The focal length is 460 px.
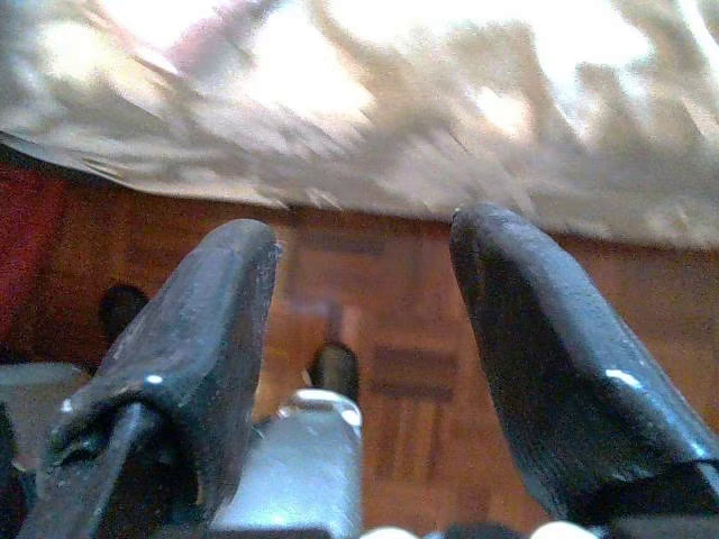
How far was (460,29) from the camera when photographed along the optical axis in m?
0.249

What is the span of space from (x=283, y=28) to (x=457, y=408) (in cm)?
59.1

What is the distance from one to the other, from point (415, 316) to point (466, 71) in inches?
18.26

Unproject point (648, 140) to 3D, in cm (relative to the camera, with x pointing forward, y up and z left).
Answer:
(31.0, 8.8, -20.4)

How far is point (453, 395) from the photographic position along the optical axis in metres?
0.687

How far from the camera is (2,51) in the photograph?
0.261 metres

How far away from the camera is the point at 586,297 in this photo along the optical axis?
0.062m

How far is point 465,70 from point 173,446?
26.3 cm

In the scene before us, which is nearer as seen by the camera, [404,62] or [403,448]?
[404,62]

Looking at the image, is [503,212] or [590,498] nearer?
[590,498]

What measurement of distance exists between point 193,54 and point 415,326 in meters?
0.515

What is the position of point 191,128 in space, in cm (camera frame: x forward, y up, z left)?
(31.8, 9.9, 11.9)

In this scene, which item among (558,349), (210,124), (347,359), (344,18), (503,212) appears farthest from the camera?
(347,359)

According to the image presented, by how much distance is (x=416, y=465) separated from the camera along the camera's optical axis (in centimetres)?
69.3

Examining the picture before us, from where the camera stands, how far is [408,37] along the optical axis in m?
0.253

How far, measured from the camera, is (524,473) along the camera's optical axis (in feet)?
0.233

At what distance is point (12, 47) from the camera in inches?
10.26

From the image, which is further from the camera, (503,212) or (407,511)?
(407,511)

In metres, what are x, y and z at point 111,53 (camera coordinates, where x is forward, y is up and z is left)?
(0.261, 0.125, 0.144)

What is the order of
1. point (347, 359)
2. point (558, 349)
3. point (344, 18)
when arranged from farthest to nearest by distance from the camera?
point (347, 359)
point (344, 18)
point (558, 349)

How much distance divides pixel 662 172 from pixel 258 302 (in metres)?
0.388

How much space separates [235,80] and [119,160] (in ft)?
0.601

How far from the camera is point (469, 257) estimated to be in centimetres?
9.1
